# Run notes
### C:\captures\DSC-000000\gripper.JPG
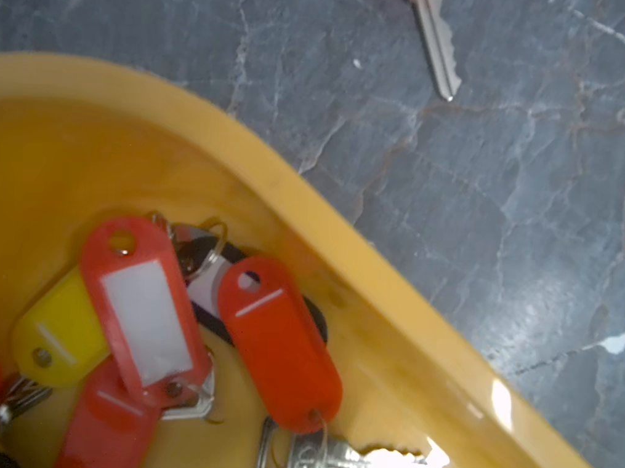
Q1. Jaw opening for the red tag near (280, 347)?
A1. roughly 2.2 cm

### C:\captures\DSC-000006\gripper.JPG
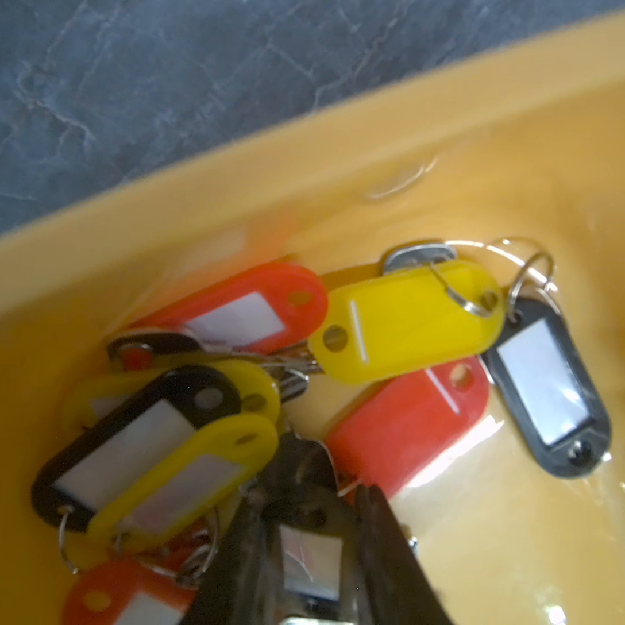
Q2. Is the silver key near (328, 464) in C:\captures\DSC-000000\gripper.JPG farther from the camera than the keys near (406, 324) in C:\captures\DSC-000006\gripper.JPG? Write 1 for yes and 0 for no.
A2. 1

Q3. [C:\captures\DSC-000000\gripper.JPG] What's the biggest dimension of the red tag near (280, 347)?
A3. roughly 4.8 cm

